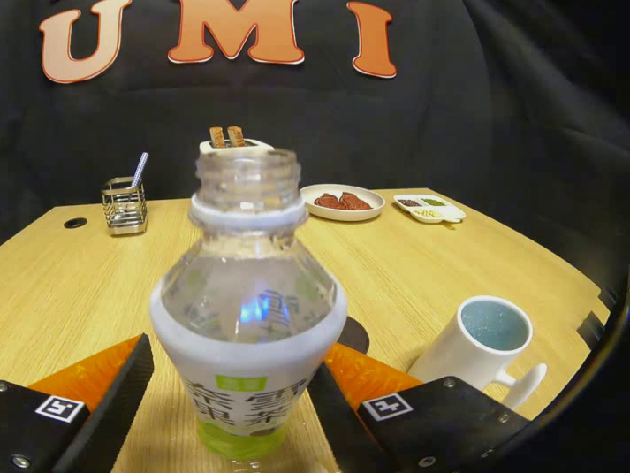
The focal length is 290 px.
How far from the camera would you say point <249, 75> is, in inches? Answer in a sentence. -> Relative to the camera, point <249, 75> sits at a depth of 23.5 inches.
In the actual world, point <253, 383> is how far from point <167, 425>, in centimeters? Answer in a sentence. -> From point <253, 383> to point <167, 425> it is 16.0 centimeters.
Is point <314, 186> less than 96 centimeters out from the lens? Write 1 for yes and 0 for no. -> 1
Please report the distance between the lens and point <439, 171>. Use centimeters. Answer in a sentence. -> The distance from the camera to point <439, 171> is 96.3 centimeters.
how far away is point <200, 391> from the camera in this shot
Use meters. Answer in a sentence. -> Point <200, 391> is at a depth of 0.091 meters.
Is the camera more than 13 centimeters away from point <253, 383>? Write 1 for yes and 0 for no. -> 0
